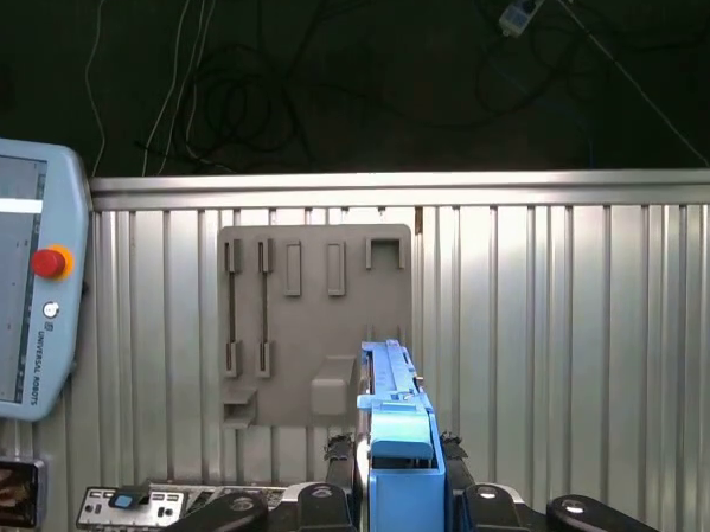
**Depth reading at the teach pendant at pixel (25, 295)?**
roughly 49.4 centimeters

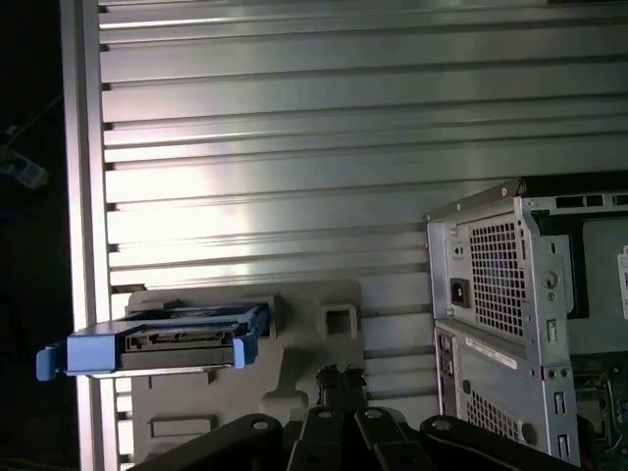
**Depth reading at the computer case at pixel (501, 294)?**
roughly 26.5 centimeters

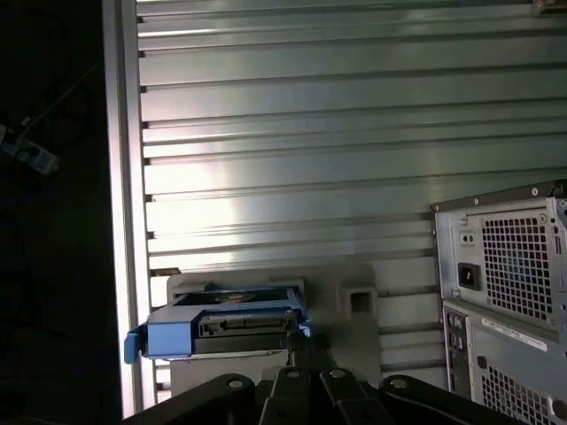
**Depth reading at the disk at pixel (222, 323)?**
roughly 21.8 centimeters

